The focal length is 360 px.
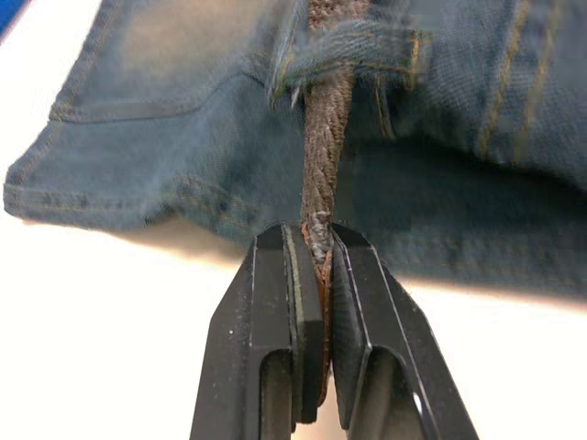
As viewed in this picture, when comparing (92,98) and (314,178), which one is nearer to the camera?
(314,178)

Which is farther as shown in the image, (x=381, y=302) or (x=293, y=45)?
(x=293, y=45)

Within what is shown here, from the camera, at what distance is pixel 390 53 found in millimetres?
90

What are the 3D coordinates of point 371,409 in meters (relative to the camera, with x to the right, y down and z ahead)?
(0.014, 0.032, 0.061)

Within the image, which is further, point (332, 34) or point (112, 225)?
point (112, 225)

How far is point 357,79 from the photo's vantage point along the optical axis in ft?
0.29

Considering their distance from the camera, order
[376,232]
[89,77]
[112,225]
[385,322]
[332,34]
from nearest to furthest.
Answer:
[385,322], [332,34], [376,232], [112,225], [89,77]

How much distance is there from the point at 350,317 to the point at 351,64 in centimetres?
5.8

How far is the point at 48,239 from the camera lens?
211 millimetres

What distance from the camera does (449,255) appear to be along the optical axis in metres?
0.12

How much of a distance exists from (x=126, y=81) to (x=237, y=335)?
0.23 meters

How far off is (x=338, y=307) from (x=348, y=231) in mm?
19

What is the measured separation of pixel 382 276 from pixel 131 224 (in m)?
0.14

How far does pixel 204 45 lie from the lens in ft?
0.72

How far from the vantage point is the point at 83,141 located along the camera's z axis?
0.726ft

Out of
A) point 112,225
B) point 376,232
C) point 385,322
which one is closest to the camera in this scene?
point 385,322

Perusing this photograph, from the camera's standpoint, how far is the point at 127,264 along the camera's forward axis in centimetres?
17.1

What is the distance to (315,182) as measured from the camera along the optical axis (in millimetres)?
82

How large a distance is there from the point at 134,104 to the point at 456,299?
21.0cm

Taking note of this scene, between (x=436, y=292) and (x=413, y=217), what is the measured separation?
1.10 inches

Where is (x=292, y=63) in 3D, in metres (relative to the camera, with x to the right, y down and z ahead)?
(0.000, -0.040, 0.092)

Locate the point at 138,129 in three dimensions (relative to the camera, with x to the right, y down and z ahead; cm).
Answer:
(-8.9, -5.2, 20.9)

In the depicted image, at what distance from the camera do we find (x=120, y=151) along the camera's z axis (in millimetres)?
204
